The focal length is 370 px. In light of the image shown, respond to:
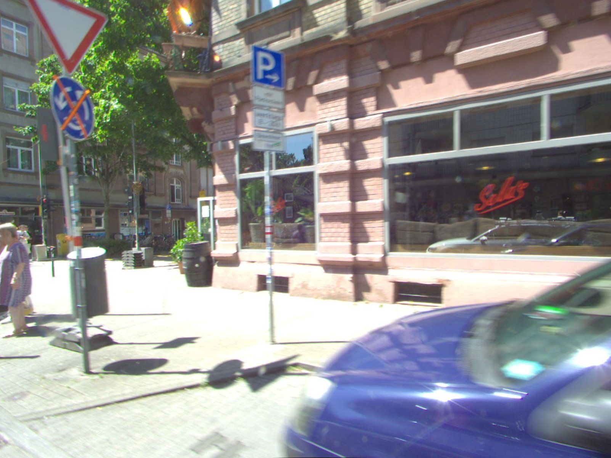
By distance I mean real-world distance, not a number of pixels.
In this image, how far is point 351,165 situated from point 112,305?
16.8ft

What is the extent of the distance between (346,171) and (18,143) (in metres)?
26.7

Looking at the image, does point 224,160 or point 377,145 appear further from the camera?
point 224,160

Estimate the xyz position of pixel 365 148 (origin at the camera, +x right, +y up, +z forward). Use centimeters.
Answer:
(106, 135, 652)

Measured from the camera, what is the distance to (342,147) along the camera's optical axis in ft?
22.3

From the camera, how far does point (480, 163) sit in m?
8.27

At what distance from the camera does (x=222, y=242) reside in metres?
8.33

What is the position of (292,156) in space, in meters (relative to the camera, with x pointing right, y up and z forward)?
(-0.43, 2.39, 12.95)

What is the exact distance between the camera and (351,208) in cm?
663

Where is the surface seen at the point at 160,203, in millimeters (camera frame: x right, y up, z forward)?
(-12331, 2103, 32588)

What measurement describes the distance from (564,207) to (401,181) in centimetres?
454

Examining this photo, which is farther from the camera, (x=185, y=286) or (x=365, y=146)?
(x=185, y=286)

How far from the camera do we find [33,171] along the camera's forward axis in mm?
25179

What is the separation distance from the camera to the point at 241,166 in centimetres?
841

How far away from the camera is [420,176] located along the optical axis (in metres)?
10.5

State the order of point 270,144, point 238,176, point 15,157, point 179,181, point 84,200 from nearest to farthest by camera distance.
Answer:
1. point 270,144
2. point 238,176
3. point 15,157
4. point 84,200
5. point 179,181

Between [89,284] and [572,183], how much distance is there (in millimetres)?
10422

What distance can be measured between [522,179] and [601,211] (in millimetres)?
4558

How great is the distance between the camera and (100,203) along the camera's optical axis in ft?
93.0

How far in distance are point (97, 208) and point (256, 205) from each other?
23806 mm

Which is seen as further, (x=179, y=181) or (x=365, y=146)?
(x=179, y=181)

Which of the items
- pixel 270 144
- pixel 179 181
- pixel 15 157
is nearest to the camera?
pixel 270 144

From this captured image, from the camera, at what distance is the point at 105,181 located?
77.0 feet
